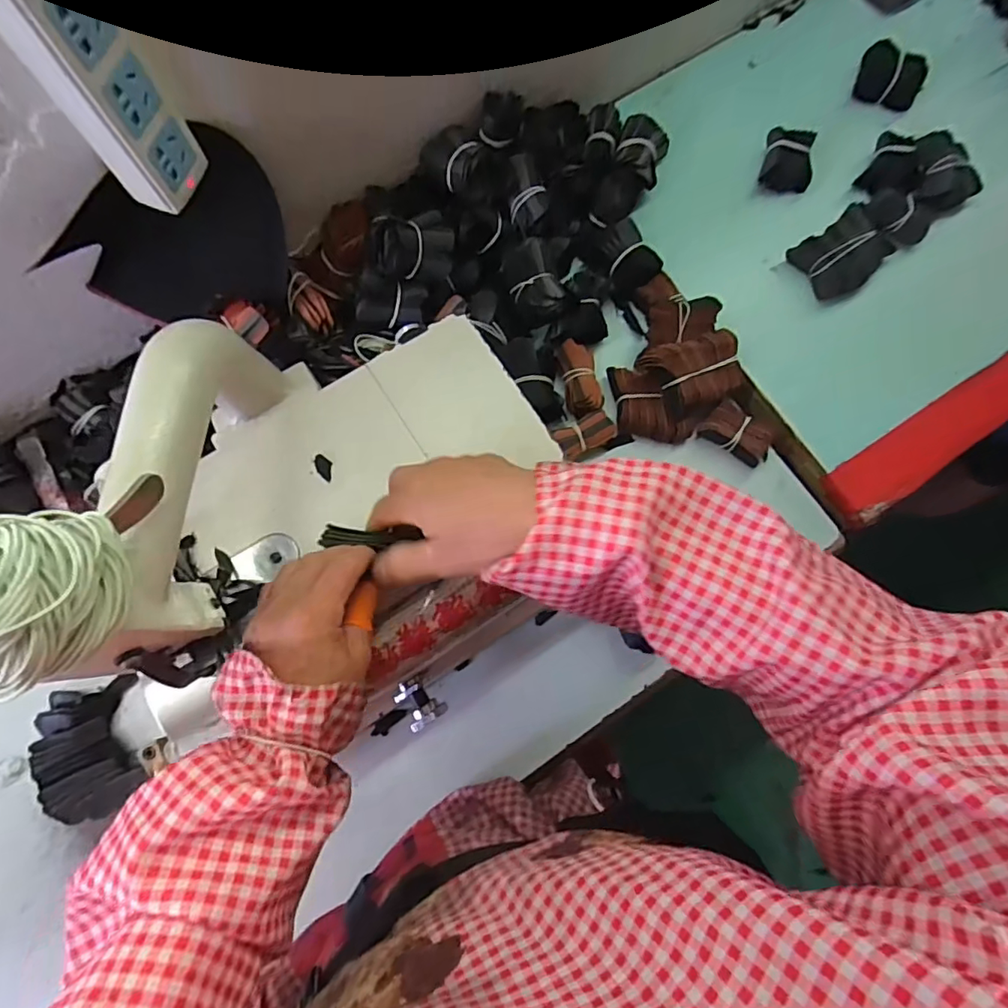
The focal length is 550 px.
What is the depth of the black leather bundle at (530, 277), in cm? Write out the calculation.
Opposite edges: (521, 242), (548, 324)
Real size ≈ 8.5 cm
Size in pixels = √((548 − 521)² + (324 − 242)²) = 86 px
Depth = focal length × real size ÷ size in pixels = 550 × 8.5 ÷ 86 = 54.4 cm
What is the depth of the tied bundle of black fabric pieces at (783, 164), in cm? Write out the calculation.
Opposite edges: (781, 126), (781, 194)
Real size ≈ 7.5 cm
Size in pixels = 194 − 126 = 68 px
Depth = focal length × real size ÷ size in pixels = 550 × 7.5 ÷ 68 = 60.7 cm
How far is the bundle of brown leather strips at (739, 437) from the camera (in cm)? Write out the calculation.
Opposite edges: (700, 421), (765, 459)
Real size ≈ 7.5 cm
Size in pixels = √((765 − 700)² + (459 − 421)²) = 75 px
Depth = focal length × real size ÷ size in pixels = 550 × 7.5 ÷ 75 = 55.0 cm
